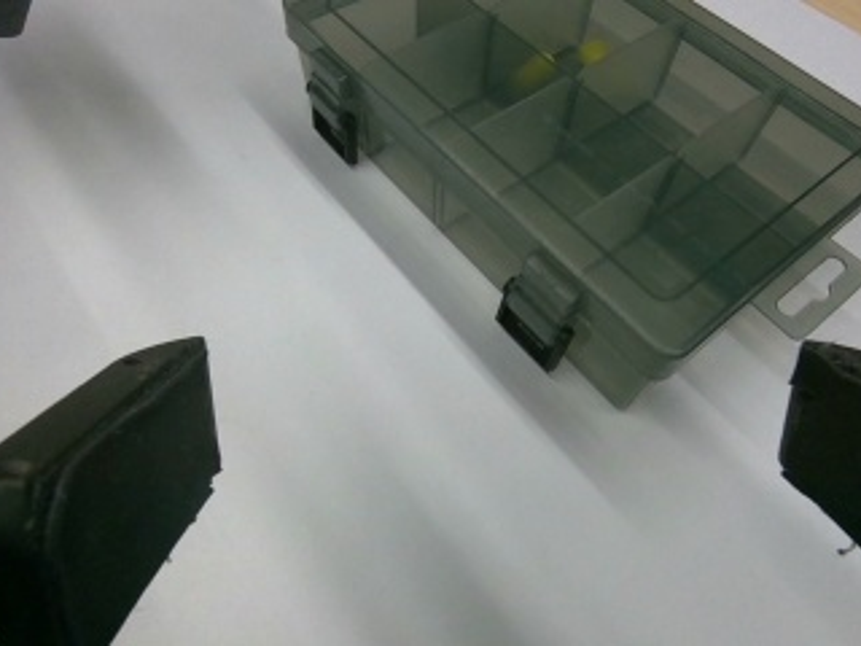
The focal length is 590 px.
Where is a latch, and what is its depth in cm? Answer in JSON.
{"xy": [539, 310], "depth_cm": 18.0}
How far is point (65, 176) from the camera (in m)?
0.23
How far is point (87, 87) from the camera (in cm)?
25.9
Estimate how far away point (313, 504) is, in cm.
17.6
